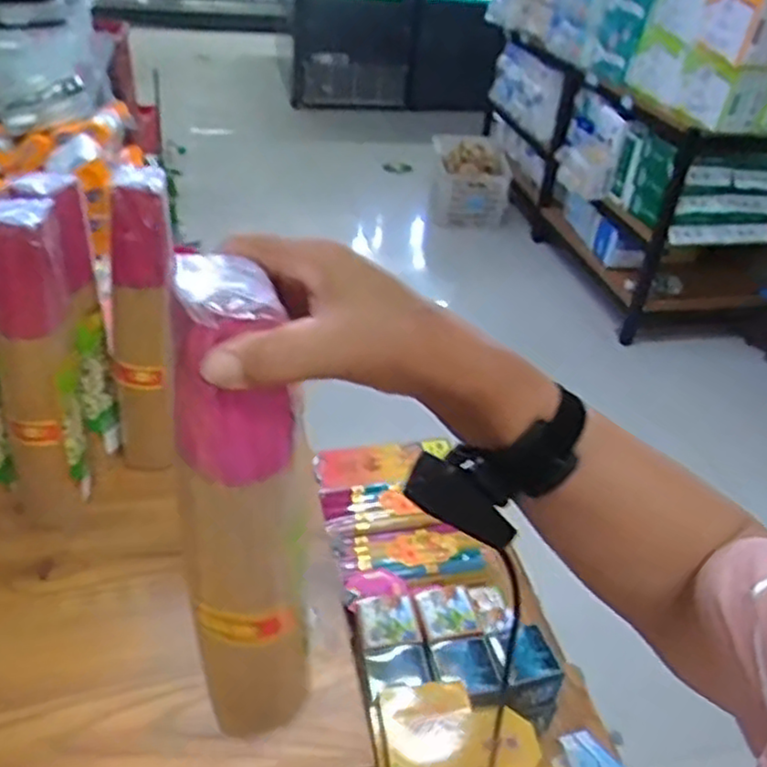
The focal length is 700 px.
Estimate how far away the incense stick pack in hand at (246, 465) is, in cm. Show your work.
Opposite edges: (231, 255), (266, 731)
Physical size ≈ 27.3 cm
Size in pixels = √((266 − 231)² + (731 − 255)²) = 477 px
Depth = focal length × physical size / size in pixels = 700 × 27.3 / 477 = 40.1 cm
